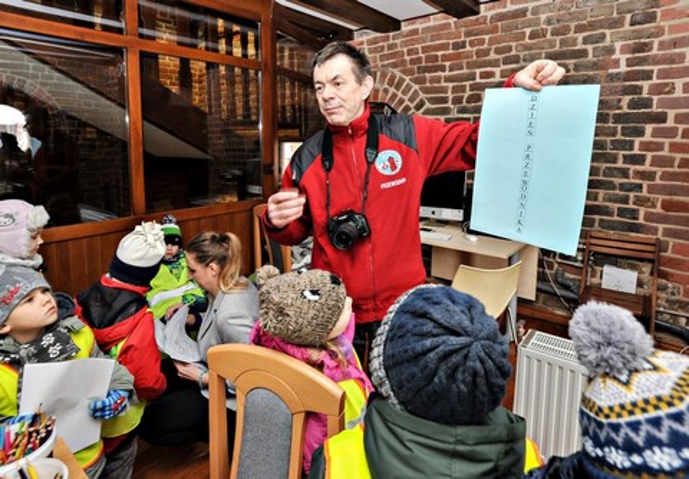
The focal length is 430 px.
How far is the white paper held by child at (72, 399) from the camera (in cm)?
107.7
